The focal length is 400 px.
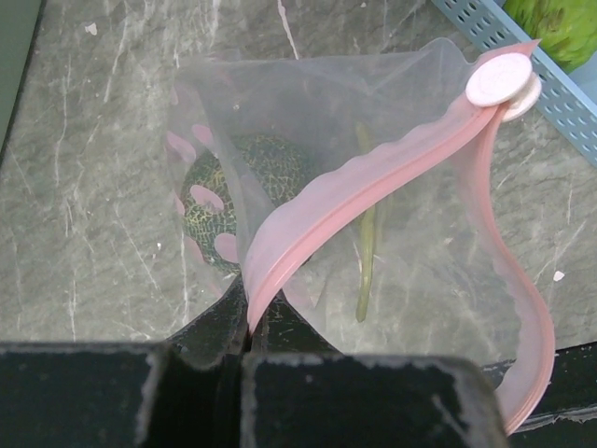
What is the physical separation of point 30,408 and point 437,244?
389mm

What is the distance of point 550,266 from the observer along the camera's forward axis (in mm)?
386

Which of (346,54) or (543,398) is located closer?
(346,54)

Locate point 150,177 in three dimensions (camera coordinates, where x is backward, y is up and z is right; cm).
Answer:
(-40.2, 4.7, -15.1)

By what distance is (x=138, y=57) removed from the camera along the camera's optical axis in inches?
15.03

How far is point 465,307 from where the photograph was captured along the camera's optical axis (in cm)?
39.9

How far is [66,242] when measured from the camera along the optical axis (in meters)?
0.422

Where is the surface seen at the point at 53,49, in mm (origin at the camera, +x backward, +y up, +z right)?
(-386, 174, -245)

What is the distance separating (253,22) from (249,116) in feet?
0.275

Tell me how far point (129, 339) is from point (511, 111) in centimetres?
44.0

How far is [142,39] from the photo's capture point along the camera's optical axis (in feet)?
1.241

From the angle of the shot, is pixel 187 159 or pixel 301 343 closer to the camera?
pixel 301 343

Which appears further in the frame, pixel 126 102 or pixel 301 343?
pixel 126 102

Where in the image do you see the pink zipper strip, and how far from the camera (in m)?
(367,182), 0.103 m

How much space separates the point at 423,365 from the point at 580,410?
487mm

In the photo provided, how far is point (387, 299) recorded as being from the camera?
1.329ft

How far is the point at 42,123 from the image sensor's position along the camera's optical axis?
401 millimetres

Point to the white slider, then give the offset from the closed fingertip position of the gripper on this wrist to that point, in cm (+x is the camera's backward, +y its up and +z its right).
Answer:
[500, 79], offset (4.7, 5.4, 6.4)

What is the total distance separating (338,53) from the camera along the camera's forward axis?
36.7cm
